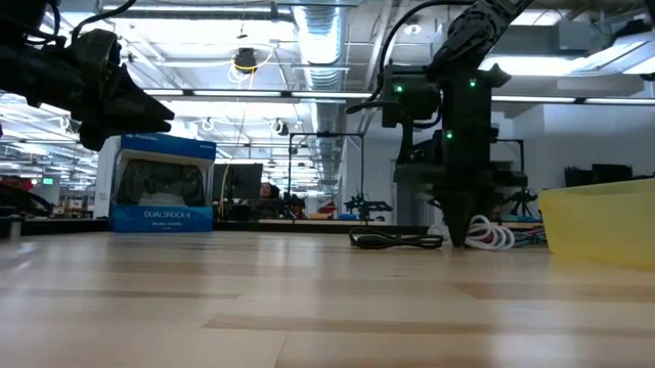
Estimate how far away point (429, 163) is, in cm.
35.2
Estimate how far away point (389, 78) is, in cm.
40.5
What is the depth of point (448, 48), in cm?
38.1
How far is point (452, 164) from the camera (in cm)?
39.5
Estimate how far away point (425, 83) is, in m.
0.395
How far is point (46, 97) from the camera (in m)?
0.376
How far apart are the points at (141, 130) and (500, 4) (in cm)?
48.1
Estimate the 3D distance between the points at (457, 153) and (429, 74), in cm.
10.6
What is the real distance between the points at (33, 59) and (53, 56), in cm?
2.0
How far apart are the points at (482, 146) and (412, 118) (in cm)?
8.7
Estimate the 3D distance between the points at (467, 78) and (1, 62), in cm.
50.5
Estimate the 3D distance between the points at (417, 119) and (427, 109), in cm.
1.9
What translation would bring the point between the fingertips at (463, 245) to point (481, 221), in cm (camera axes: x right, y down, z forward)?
1.8, -3.2, -1.0
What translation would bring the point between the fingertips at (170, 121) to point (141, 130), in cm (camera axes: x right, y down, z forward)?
-3.6, 1.3, -0.5
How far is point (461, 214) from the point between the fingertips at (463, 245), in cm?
4.9
